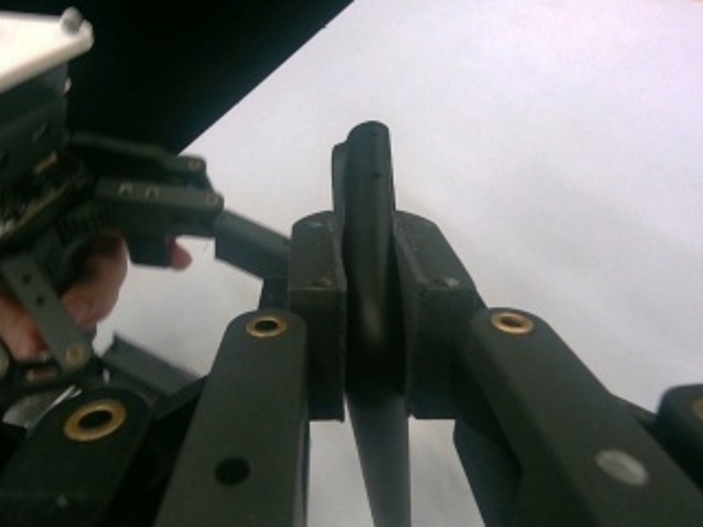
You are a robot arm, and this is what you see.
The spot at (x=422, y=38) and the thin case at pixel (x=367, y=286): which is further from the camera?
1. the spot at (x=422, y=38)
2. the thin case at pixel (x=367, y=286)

1.

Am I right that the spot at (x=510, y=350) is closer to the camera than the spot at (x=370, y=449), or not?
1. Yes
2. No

1.

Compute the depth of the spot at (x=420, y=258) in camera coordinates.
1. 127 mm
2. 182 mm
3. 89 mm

3.

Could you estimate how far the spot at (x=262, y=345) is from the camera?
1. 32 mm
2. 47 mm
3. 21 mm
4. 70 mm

4.

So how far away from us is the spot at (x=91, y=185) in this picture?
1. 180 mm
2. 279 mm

1.

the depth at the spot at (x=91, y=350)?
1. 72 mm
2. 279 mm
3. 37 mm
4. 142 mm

4.

